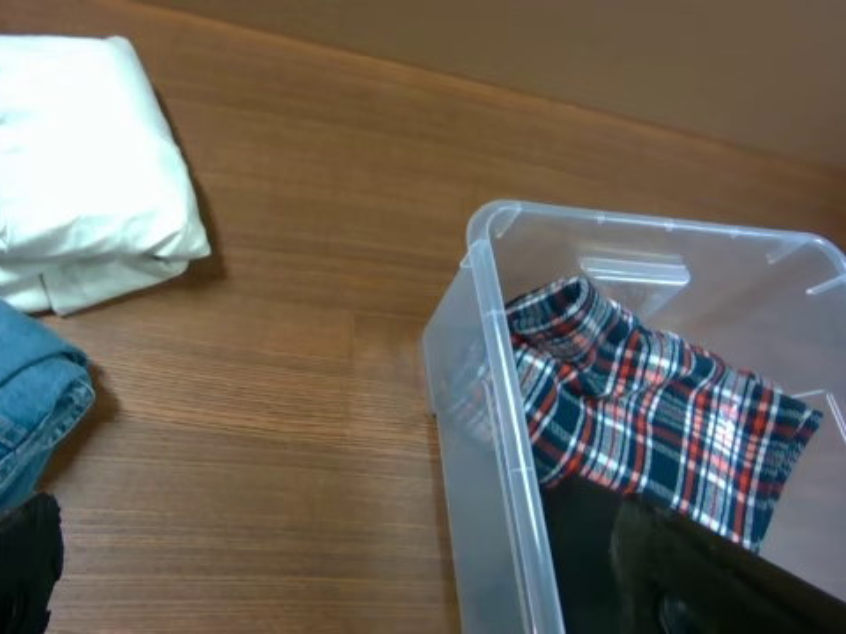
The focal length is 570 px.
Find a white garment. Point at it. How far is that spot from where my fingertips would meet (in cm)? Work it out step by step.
Where the fingertips would meet: at (336, 520), depth ≈ 9.5 cm
White garment: at (67, 222), depth ≈ 33.5 cm
Forward = object depth - fingertip depth = 33.5 - 9.5 = 24.0 cm
Right of the fingertips ≈ -16.1 cm
Down from the fingertips ≈ -9.0 cm
Straight-line distance = √(forward² + right² + down²) = √(24.0² + (-16.1)² + (-9.0)²) = 30.3 cm
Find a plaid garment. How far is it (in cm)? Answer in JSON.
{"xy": [660, 423], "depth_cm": 37.9}
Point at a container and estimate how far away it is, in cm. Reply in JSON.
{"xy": [749, 289], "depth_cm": 42.1}
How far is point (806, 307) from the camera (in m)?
0.396
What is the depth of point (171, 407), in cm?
37.2
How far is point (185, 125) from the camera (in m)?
0.471
